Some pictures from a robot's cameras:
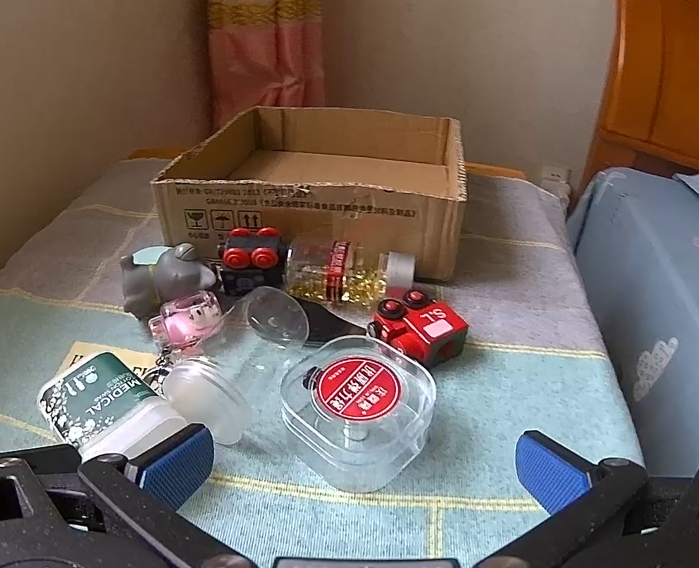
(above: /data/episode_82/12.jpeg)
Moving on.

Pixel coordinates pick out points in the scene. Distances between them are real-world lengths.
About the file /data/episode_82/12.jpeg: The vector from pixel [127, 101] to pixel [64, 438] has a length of 65.0 centimetres.
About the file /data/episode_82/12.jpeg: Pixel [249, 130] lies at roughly 54.8 centimetres from the camera.
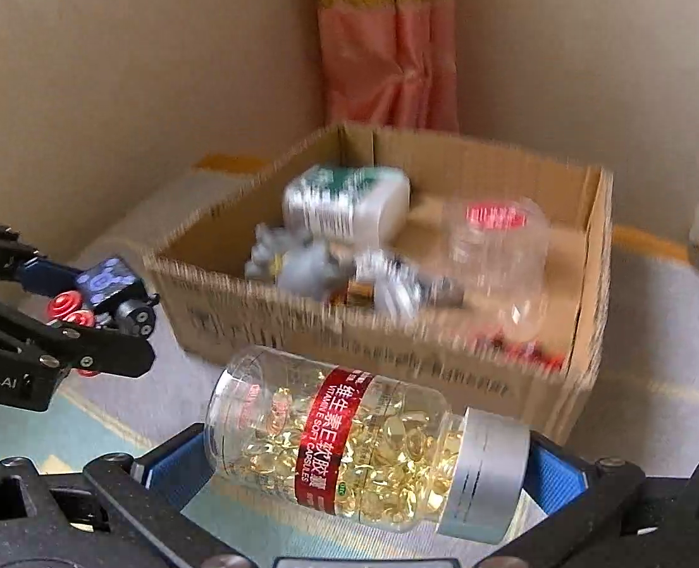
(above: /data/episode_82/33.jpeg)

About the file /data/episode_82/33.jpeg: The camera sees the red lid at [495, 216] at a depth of 31.5 centimetres.
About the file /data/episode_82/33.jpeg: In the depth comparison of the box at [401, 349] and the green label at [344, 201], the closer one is the box.
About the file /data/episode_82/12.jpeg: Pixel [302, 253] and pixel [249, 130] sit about 28.2 centimetres from each other.
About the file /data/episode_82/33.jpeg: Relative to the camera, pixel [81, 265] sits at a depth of 39.7 centimetres.
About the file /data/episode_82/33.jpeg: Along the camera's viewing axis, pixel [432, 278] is 31.1 centimetres out.
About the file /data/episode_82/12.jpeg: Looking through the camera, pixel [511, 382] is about 29.9 centimetres away.
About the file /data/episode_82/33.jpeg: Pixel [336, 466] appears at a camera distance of 10.8 centimetres.
